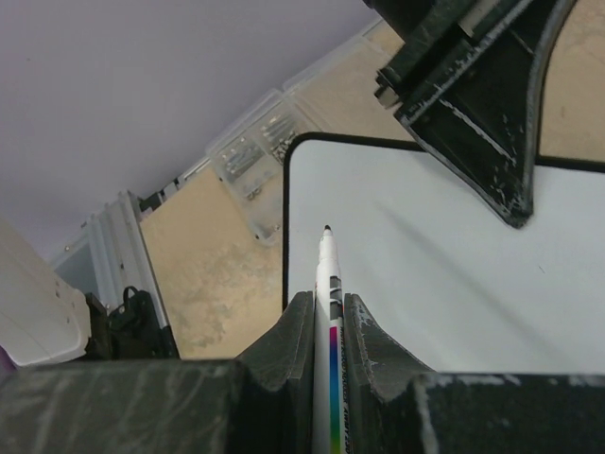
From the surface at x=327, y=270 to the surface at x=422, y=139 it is 0.098 m.
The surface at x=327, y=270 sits 0.144 m from the camera.
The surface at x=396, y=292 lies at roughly 0.254 m from the camera.
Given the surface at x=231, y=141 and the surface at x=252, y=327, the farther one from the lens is the surface at x=231, y=141.
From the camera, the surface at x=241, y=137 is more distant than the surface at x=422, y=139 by 0.399 m.
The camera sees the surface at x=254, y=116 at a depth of 0.600 m.
